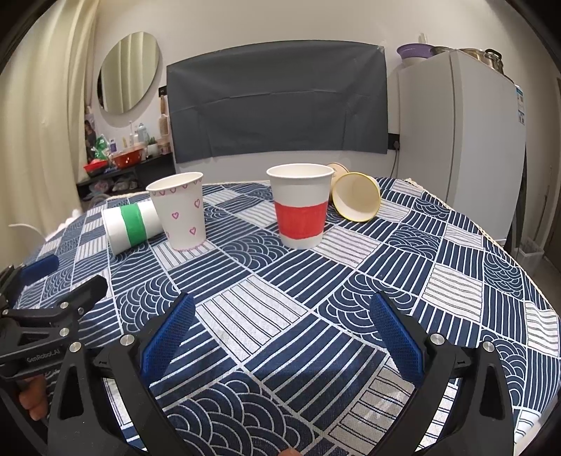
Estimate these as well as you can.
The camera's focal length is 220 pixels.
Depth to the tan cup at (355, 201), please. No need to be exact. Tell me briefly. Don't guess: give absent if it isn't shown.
It's roughly 31 cm from the lens.
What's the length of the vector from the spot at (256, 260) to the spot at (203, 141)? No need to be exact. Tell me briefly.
The distance is about 102 cm.
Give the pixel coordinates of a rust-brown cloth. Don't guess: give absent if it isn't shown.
absent
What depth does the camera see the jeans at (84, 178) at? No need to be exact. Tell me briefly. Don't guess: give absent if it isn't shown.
absent
